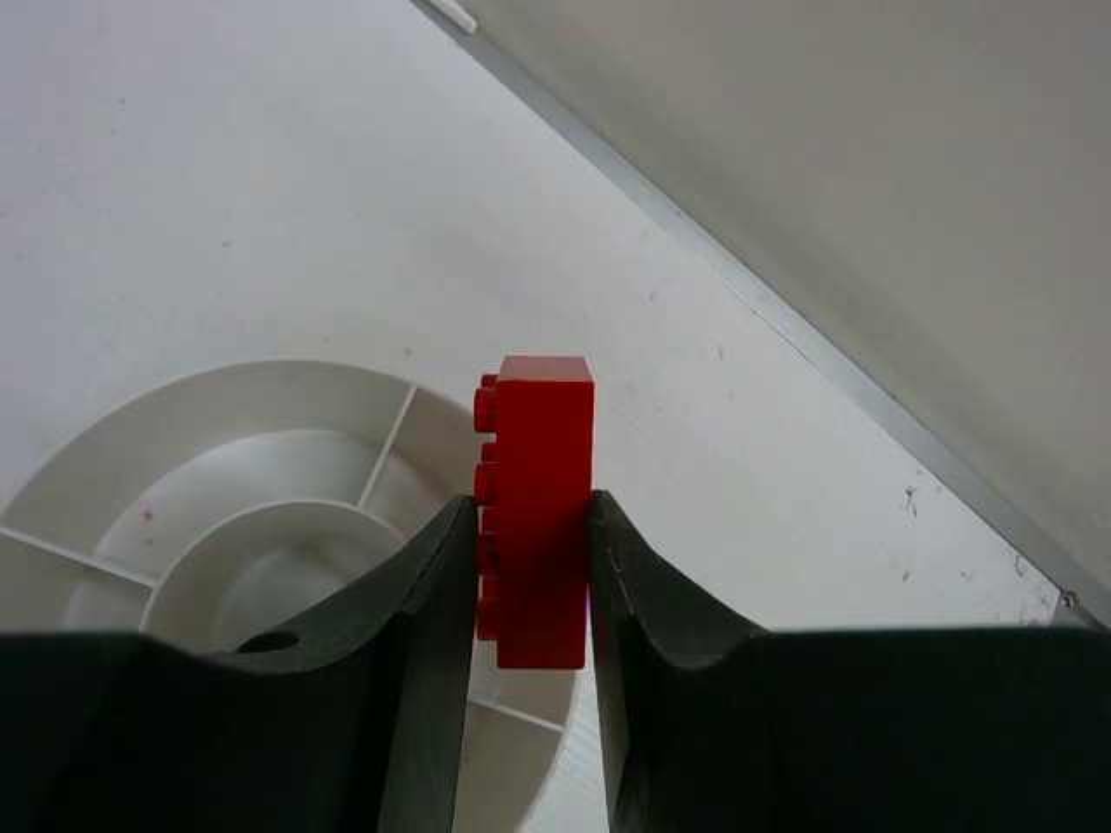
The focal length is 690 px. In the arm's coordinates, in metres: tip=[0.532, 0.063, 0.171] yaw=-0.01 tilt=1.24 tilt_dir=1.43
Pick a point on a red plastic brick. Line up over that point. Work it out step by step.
Red plastic brick: at (539, 403)
Spot straight below the gripper: (535, 510)
Gap right in the image ≈ -0.007 m
Gap up in the image ≈ 0.016 m
Image right, in the arm's axes = (cos(yaw), sin(yaw)) = (cos(-0.01), sin(-0.01)) = (1.000, -0.010)
Image up, in the arm's axes = (-sin(yaw), cos(yaw)) = (0.010, 1.000)
Move = gap right · image right + gap up · image up = -0.007 · (1.000, -0.010) + 0.016 · (0.010, 1.000) = (-0.007, 0.016) m
Target = tip + move = (0.532, 0.063) + (-0.007, 0.016) = (0.525, 0.079) m
Length of the move = √((-0.007)² + 0.016²) = 0.017 m
Lined up before the move (within 0.02 m)? 0.017 < 0.02, so yes
